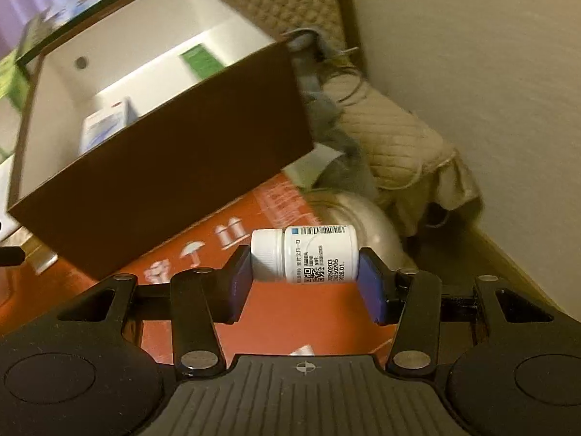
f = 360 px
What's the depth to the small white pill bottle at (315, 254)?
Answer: Roughly 12.8 centimeters
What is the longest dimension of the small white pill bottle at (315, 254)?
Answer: Roughly 3.8 centimeters
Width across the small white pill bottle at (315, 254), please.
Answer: Roughly 2.1 centimeters
